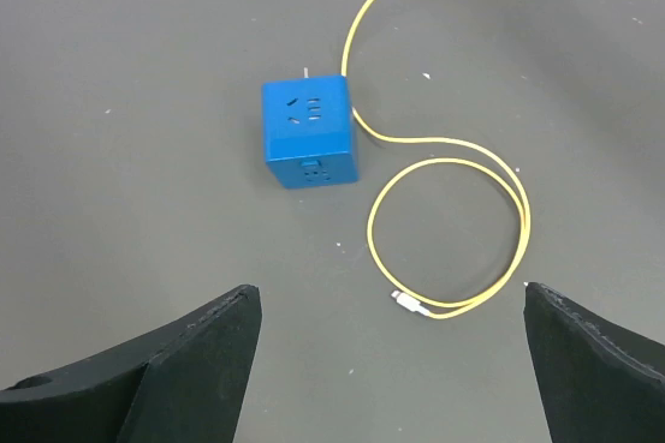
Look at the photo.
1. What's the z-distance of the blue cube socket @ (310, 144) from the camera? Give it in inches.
12.2 inches
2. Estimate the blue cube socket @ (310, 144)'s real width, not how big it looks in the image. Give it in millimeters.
59 millimeters
